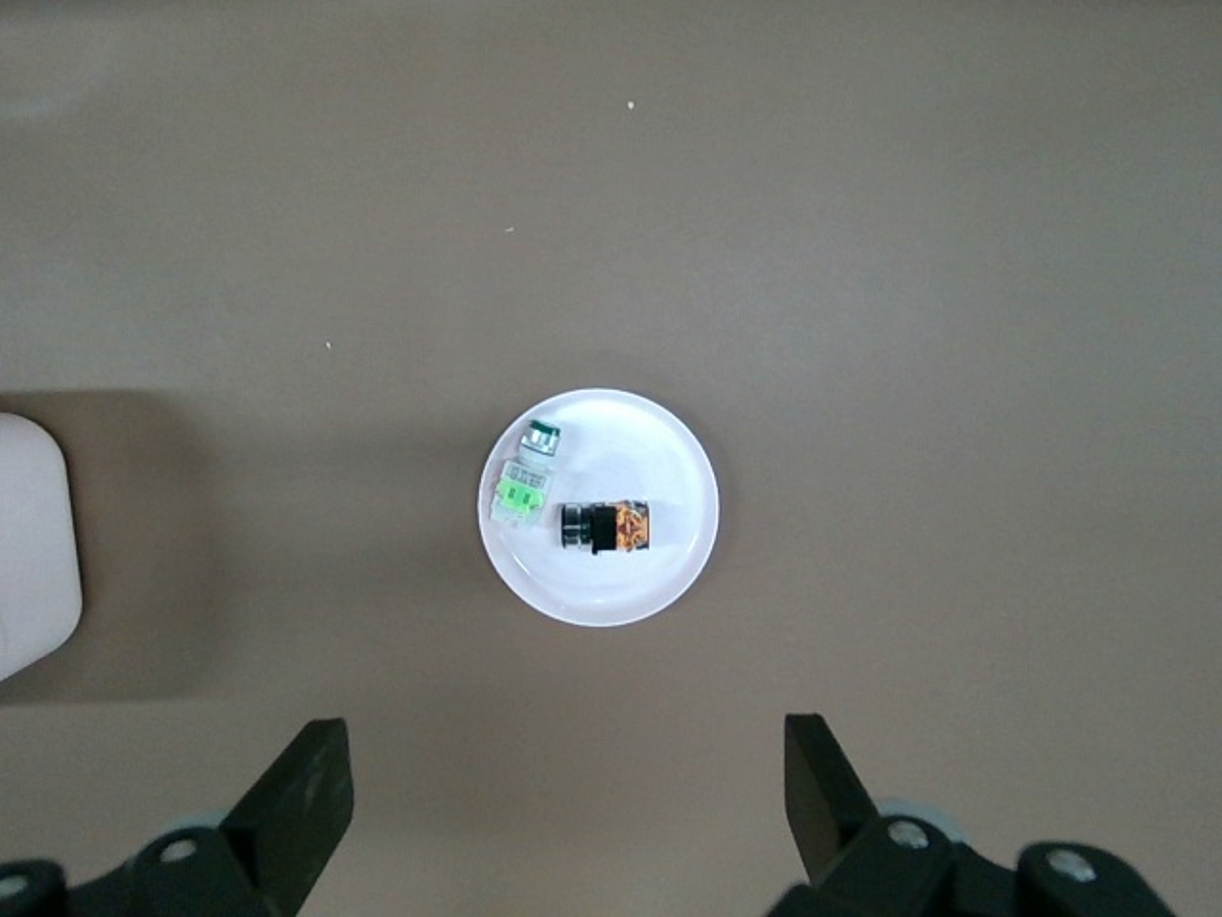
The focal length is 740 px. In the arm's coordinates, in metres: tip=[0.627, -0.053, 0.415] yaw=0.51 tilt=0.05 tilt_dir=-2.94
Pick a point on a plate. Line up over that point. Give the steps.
Plate: pixel (625, 449)
Spot straight below the gripper: (623, 484)
Error right in the image ≈ 0.002 m
Error up in the image ≈ 0.028 m
Image right, in the arm's axes = (cos(yaw), sin(yaw)) = (cos(0.51), sin(0.51)) = (0.873, 0.488)
Image up, in the arm's axes = (-sin(yaw), cos(yaw)) = (-0.488, 0.873)
Move = error right × image right + error up × image up = 0.002 × (0.873, 0.488) + 0.028 × (-0.488, 0.873) = (-0.012, 0.025) m
New position = tip + move = (0.627, -0.053) + (-0.012, 0.025) = (0.615, -0.028) m
Distance to move = √((-0.012)² + 0.025²) = 0.028 m
Lined up before the move (within 0.02 m)? 0.028 ≥ 0.02, so no
